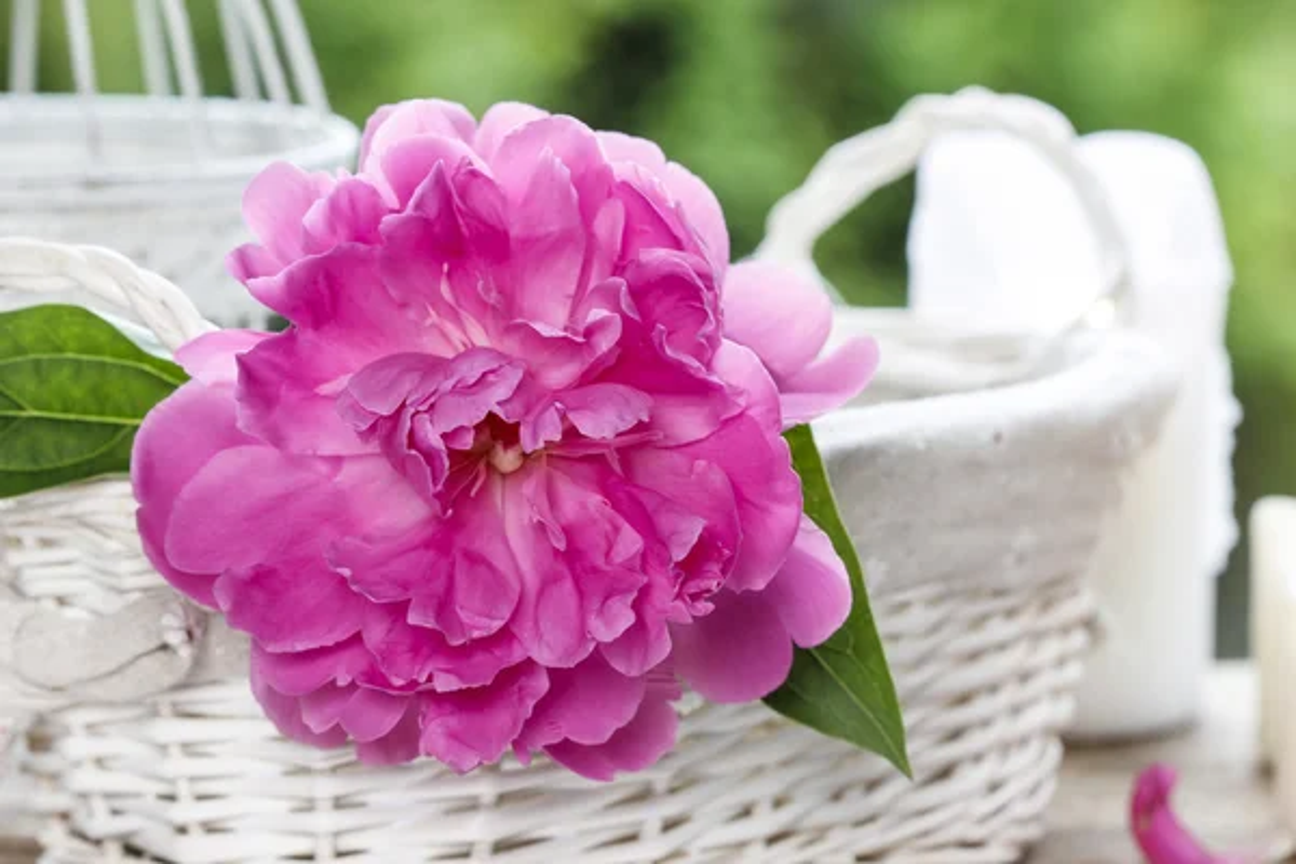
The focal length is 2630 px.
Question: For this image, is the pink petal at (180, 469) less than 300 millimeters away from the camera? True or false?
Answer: False

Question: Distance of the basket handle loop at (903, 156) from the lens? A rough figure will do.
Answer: About 657 millimeters

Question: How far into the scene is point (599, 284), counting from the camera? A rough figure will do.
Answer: About 454 millimeters

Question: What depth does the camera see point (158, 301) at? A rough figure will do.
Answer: About 490 millimeters

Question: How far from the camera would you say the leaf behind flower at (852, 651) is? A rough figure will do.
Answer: About 506 millimeters

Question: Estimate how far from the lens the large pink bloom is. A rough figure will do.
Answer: About 467 millimeters

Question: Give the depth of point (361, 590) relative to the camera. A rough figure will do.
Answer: About 456 millimeters

